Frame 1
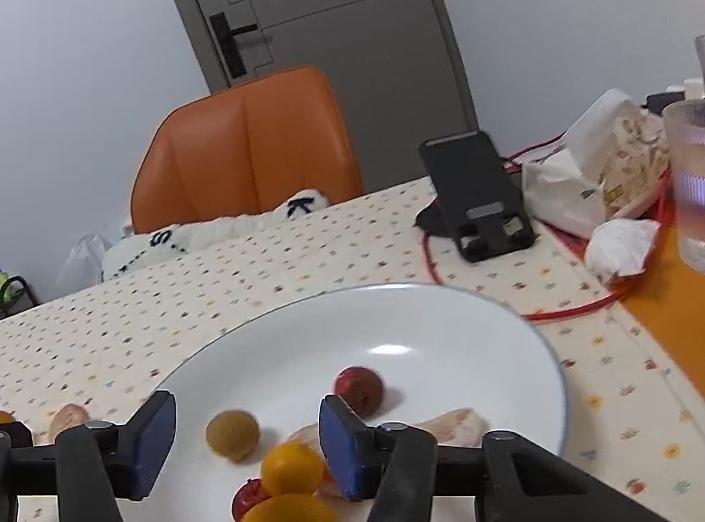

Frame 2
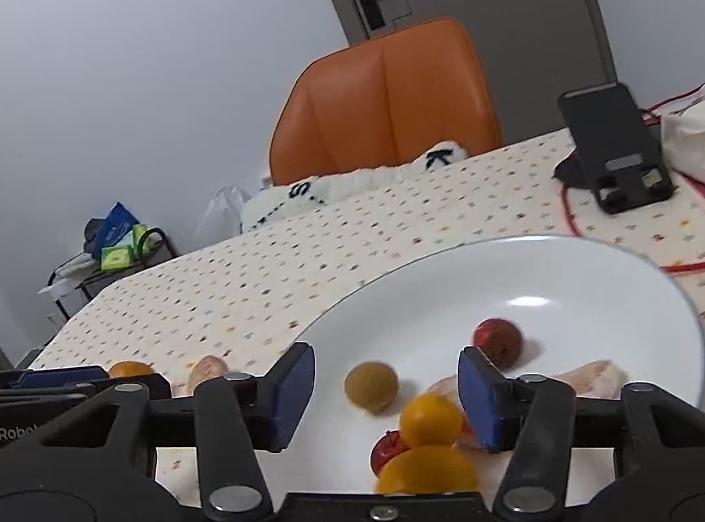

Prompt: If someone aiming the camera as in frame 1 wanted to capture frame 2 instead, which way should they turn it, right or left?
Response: left

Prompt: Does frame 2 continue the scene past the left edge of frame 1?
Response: yes

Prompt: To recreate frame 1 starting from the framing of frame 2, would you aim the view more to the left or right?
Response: right

